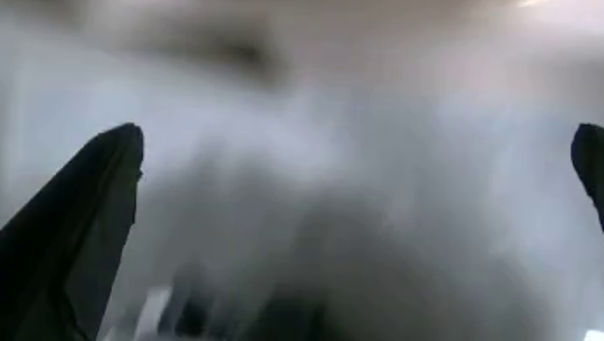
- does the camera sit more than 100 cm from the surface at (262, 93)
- no
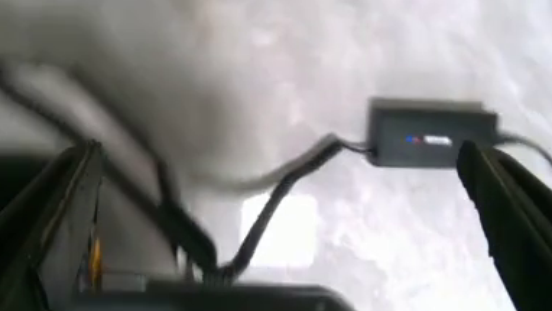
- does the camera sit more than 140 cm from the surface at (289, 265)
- no
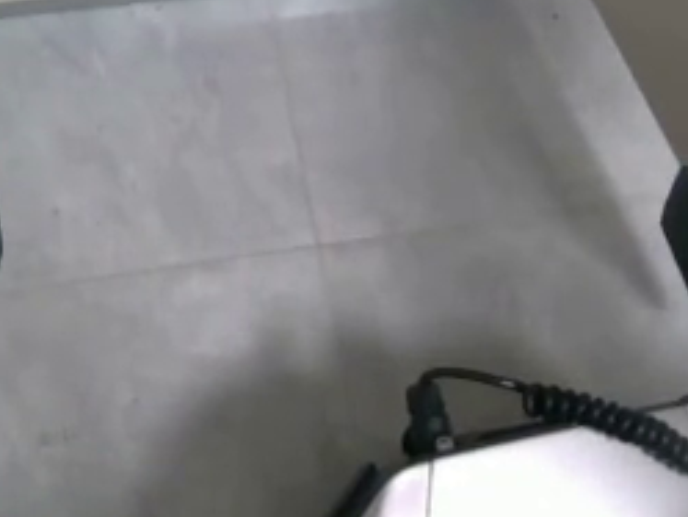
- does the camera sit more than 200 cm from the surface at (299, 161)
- no
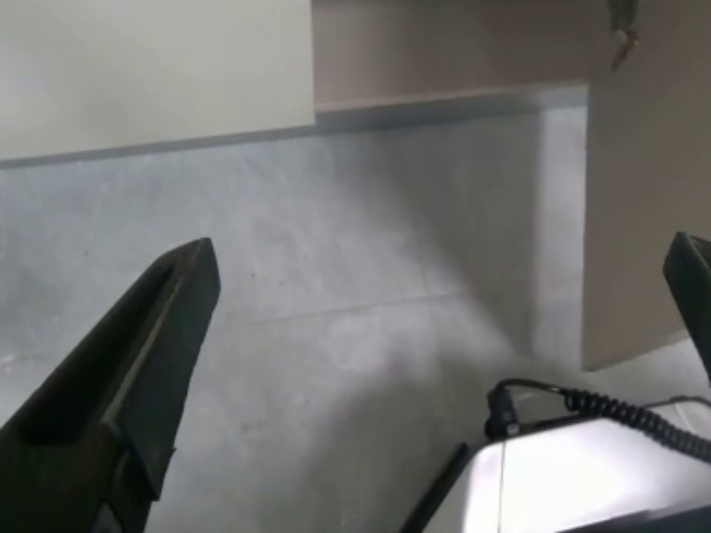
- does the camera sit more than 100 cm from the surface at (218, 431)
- no
